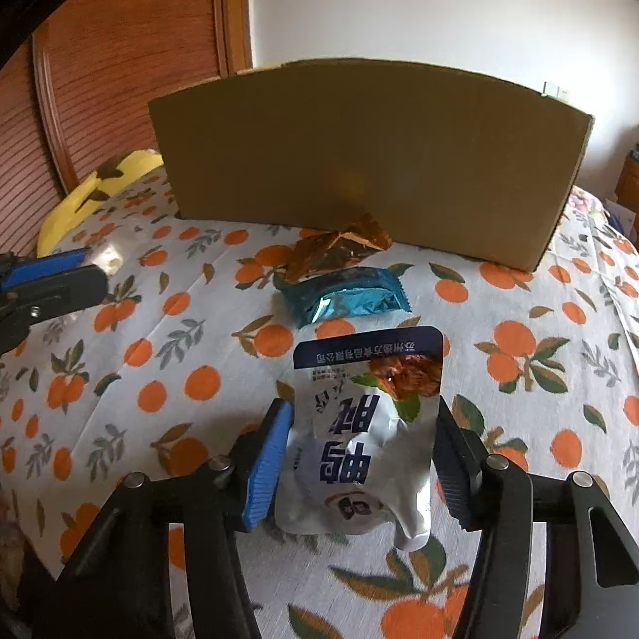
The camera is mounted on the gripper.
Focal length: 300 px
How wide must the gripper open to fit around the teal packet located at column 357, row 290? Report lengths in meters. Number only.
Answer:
0.026
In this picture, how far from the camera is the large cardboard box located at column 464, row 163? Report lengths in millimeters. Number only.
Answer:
146
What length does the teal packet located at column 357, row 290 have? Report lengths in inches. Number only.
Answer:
2.5
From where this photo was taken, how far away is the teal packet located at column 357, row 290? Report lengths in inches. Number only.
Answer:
6.1
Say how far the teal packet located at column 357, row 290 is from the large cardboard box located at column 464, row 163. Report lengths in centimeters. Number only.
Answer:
9.5
